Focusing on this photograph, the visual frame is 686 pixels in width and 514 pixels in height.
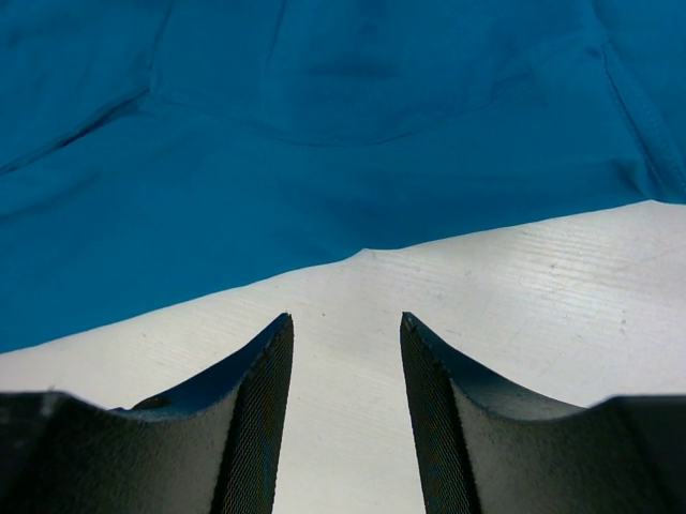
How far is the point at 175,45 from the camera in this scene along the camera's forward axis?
20.0 cm

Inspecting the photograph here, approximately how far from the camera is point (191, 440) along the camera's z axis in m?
0.054

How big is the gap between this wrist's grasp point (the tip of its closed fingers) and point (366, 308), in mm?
88

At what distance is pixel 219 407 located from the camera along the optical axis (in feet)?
0.238

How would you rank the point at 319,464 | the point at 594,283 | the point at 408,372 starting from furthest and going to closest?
the point at 319,464, the point at 594,283, the point at 408,372

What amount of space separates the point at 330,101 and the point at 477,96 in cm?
6.6

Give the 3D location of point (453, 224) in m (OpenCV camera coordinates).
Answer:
(0.050, -0.019, 0.206)

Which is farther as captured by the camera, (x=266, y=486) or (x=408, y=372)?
(x=408, y=372)

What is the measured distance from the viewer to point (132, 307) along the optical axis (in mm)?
278

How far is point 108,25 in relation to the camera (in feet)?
0.675

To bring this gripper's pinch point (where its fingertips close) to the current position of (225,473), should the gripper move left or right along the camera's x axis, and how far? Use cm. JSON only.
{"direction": "left", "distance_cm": 1.9}

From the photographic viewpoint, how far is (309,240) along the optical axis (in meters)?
0.229

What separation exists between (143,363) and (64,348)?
0.231ft

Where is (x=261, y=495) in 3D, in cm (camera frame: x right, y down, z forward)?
(-2.0, 5.2, 9.3)

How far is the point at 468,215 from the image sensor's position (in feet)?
0.666

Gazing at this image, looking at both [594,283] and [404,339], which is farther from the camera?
[594,283]

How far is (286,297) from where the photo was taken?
0.813 feet

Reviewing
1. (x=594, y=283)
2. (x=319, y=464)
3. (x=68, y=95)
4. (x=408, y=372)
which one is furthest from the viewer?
(x=319, y=464)

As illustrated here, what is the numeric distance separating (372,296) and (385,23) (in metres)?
0.133

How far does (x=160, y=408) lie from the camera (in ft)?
0.235

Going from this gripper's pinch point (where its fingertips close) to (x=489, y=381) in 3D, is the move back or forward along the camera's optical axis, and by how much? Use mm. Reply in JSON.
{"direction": "back", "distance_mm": 61}

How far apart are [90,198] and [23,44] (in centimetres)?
8.5

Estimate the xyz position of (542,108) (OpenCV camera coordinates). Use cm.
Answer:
(8.0, -6.5, 17.4)

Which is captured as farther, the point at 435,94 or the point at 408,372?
the point at 435,94

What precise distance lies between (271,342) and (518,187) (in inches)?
5.34

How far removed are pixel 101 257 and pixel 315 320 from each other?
143 millimetres

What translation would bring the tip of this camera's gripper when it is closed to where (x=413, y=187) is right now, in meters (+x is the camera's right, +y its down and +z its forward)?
(0.031, -0.054, 0.052)
